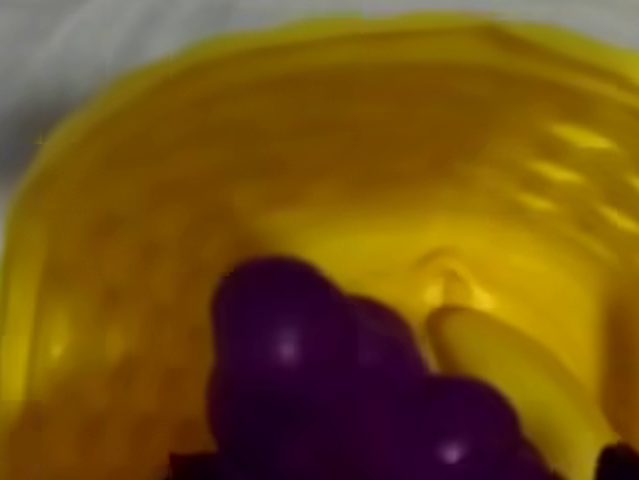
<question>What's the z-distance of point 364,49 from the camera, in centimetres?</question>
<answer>Depth: 17.7 cm.</answer>
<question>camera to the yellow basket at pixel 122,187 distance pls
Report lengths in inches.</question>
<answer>About 7.2 in from the camera.</answer>
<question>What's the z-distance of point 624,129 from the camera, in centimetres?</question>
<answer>That's 18.6 cm.</answer>
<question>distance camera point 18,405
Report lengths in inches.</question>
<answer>It's about 6.2 in away.</answer>
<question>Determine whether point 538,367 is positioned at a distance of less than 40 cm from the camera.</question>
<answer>yep</answer>
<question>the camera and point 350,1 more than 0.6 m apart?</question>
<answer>nope</answer>
